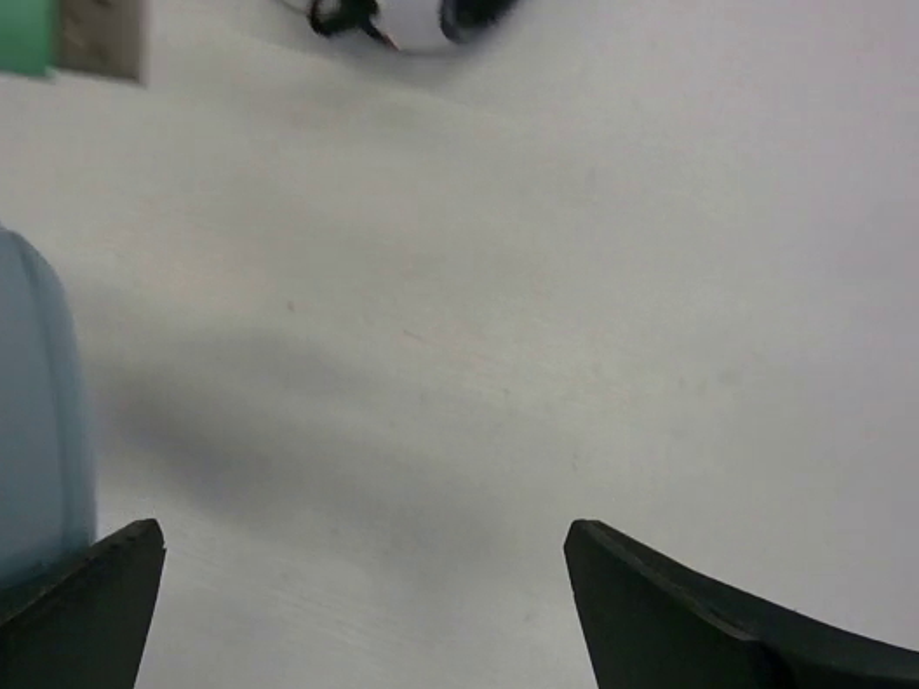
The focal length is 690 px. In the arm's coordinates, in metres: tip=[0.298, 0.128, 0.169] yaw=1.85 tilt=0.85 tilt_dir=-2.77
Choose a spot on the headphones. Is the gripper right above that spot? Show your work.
Headphones: pixel (402, 25)
Where the gripper would land: (402, 472)
Gap right in the image: about 0.003 m
Gap up in the image: about 0.189 m
Image right, in the arm's axes = (cos(yaw), sin(yaw)) = (cos(1.85), sin(1.85)) = (-0.276, 0.961)
Image up, in the arm's axes = (-sin(yaw), cos(yaw)) = (-0.961, -0.276)
Move = gap right * image right + gap up * image up = 0.003 * (-0.276, 0.961) + 0.189 * (-0.961, -0.276) = (-0.182, -0.049) m
Target = tip + move = (0.298, 0.128) + (-0.182, -0.049) = (0.116, 0.079) m
Length of the move = sqrt((-0.182)^2 + (-0.049)^2) = 0.188 m
Lined up (within 0.02 m)? 0.188 >= 0.02, so no
